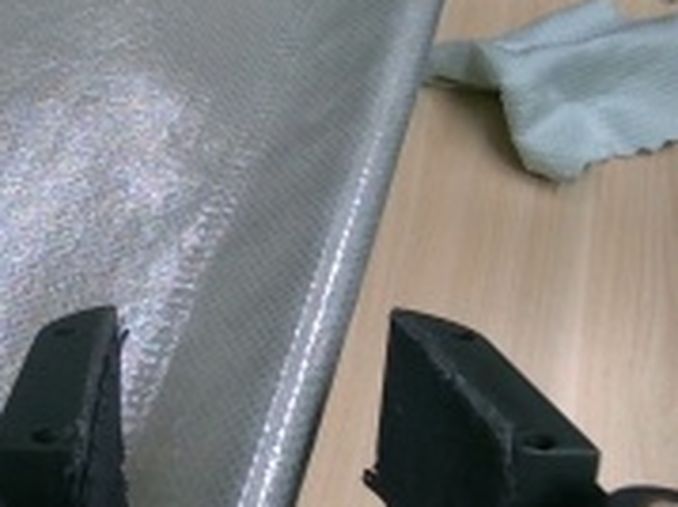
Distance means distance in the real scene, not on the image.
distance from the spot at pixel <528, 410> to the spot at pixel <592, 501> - 1.0 centimetres
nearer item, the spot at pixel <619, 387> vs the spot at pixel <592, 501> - The spot at pixel <592, 501>
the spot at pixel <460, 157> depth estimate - 42.0 centimetres
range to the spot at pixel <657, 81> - 44.4 centimetres
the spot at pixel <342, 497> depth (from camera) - 30.9 centimetres
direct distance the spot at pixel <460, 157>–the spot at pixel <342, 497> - 18.5 centimetres
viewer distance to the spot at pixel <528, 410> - 8.1 centimetres
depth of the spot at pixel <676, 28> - 45.0 centimetres
